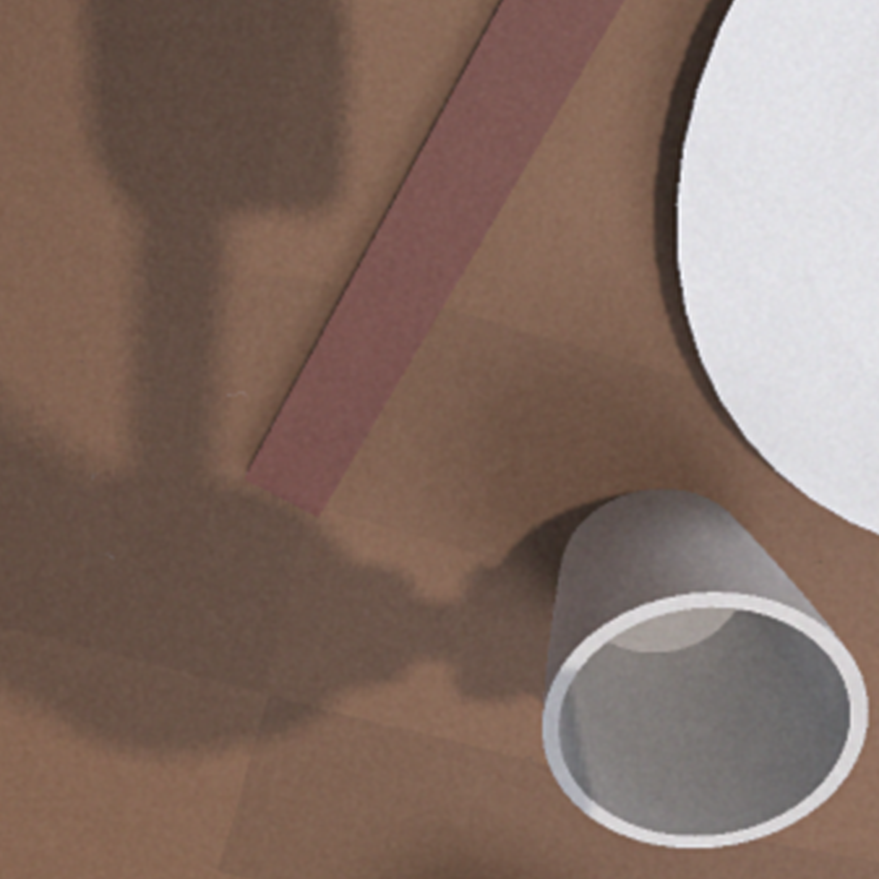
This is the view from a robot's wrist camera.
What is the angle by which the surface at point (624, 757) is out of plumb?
~7°
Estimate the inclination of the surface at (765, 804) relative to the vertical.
~6°
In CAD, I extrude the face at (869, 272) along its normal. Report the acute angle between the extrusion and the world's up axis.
~0°
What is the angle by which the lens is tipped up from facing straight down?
~23°
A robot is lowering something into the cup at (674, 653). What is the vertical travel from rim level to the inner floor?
~5.2 cm
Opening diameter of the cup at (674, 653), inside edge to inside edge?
~5.1 cm
